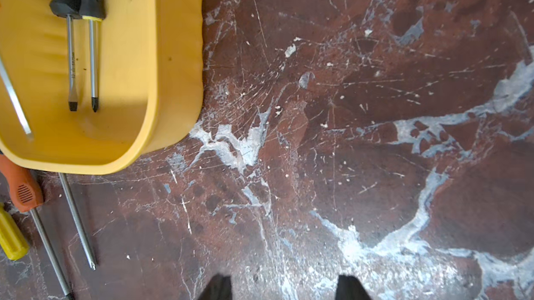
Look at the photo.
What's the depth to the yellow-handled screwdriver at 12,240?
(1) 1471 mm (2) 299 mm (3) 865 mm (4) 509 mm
(2) 299 mm
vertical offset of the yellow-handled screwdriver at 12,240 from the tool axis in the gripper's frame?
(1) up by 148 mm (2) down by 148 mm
(2) down by 148 mm
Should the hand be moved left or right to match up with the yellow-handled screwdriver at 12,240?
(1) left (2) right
(1) left
